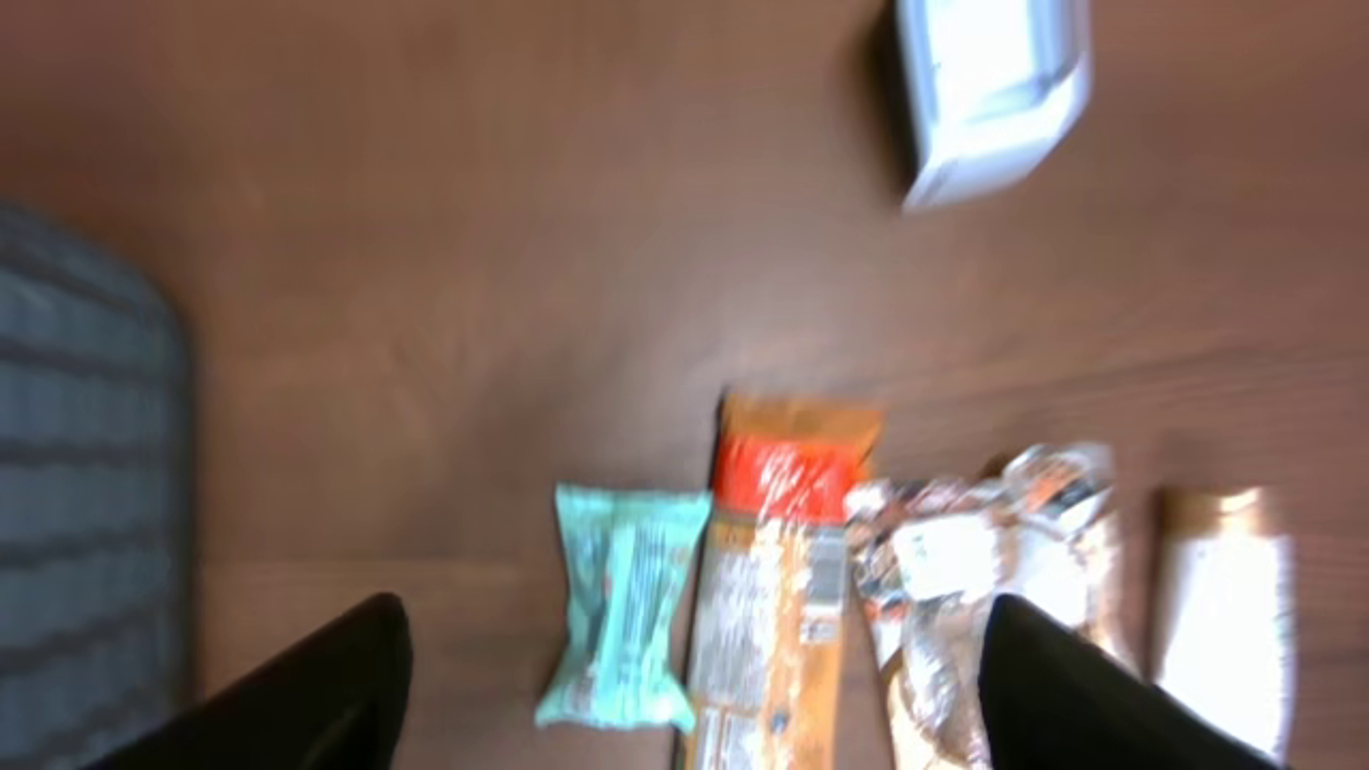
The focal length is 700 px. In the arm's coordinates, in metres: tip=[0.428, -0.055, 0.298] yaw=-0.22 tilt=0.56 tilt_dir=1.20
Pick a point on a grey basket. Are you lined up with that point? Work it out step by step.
Grey basket: pixel (97, 537)
Spot straight below the gripper: (635, 500)
Gap right in the image: about -0.230 m
Gap up in the image: about -0.013 m
Image right, in the arm's axes = (cos(yaw), sin(yaw)) = (cos(-0.22), sin(-0.22)) = (0.976, -0.218)
Image up, in the arm's axes = (-sin(yaw), cos(yaw)) = (0.218, 0.976)
Move = gap right * image right + gap up * image up = -0.230 * (0.976, -0.218) + (-0.013) * (0.218, 0.976) = (-0.227, 0.037) m
Target = tip + move = (0.428, -0.055) + (-0.227, 0.037) = (0.201, -0.018) m
Length of the move = sqrt((-0.227)^2 + 0.037^2) = 0.230 m
Lined up (within 0.02 m)? 0.230 >= 0.02, so no
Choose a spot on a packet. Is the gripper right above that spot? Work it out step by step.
Packet: pixel (629, 531)
Spot straight below the gripper: (635, 500)
Gap right in the image: about -0.004 m
Gap up in the image: about -0.016 m
Image right, in the arm's axes = (cos(yaw), sin(yaw)) = (cos(-0.22), sin(-0.22)) = (0.976, -0.218)
Image up, in the arm's axes = (-sin(yaw), cos(yaw)) = (0.218, 0.976)
Move = gap right * image right + gap up * image up = -0.004 * (0.976, -0.218) + (-0.016) * (0.218, 0.976) = (-0.007, -0.015) m
Target = tip + move = (0.428, -0.055) + (-0.007, -0.015) = (0.421, -0.070) m
Length of the move = sqrt((-0.007)^2 + (-0.015)^2) = 0.017 m
Lined up (within 0.02 m)? 0.017 < 0.02, so yes
